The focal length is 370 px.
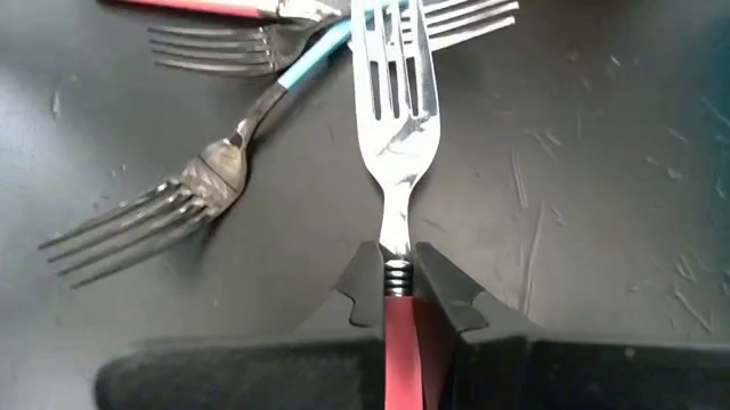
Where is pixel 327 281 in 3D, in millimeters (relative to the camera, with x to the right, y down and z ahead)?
(-12, 26, 127)

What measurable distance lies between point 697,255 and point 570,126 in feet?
0.181

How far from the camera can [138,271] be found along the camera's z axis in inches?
5.46

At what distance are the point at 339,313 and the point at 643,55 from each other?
0.479 feet

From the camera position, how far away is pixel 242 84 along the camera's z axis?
0.155 meters

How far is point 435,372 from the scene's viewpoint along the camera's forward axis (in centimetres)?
7.8

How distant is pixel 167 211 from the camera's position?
0.468 feet

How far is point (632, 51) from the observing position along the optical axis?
0.442 ft

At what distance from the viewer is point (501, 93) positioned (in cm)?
13.7

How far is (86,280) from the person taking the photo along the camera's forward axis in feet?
0.462

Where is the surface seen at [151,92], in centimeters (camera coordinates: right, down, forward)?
(-9.3, -4.9, 16.1)

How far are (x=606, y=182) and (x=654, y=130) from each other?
2.6 cm

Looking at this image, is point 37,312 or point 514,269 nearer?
point 514,269

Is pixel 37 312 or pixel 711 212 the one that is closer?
pixel 711 212

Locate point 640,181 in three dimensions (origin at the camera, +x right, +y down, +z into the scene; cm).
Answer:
(9.1, -0.8, 12.2)

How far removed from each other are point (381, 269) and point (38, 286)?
14.3 centimetres

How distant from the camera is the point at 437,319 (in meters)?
0.074

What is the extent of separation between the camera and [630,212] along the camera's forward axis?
0.120m

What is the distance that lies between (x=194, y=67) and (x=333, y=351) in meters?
0.162

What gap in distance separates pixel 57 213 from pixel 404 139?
0.144m

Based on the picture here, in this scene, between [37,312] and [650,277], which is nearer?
[650,277]
